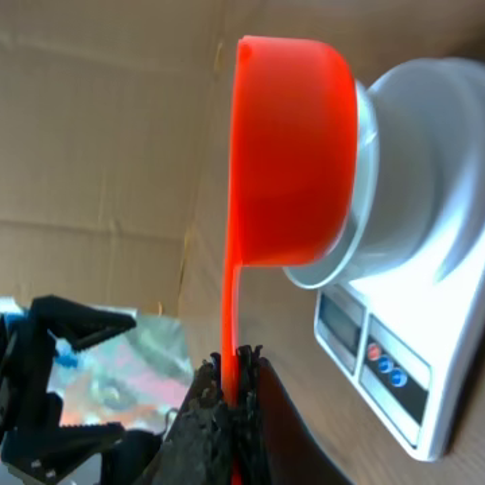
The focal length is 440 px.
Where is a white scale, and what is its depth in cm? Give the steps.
Location: (403, 315)
Opposite edges: (385, 423), (465, 61)
Span in the image = sqrt((465 - 385)**2 + (423 - 61)**2) = 371 px
Real span ~ 21.7 cm
Distance = focal length * real span / span in the image = 440 * 21.7 / 371 = 25.7 cm
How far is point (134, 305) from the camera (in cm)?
112.1
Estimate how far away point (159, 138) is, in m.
0.994
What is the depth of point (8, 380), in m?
0.334
